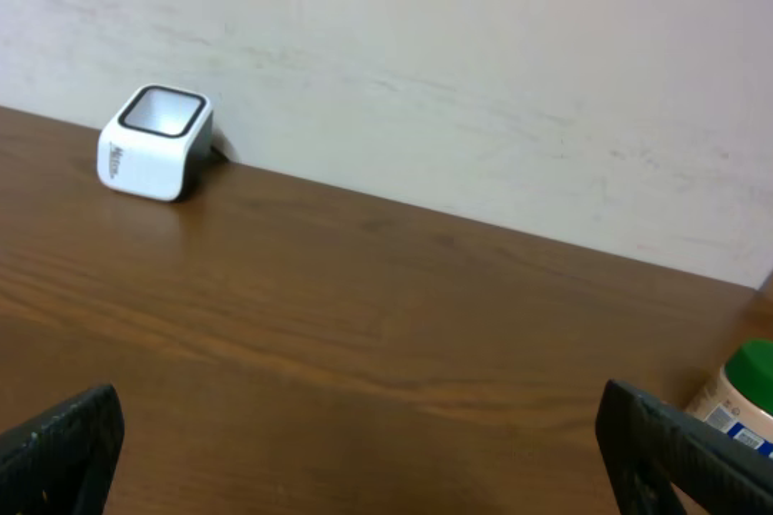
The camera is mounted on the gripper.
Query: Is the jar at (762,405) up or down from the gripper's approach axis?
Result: Go down.
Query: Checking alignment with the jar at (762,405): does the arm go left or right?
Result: The jar at (762,405)? right.
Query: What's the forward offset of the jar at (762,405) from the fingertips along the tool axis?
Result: About 15.7 centimeters, forward only.
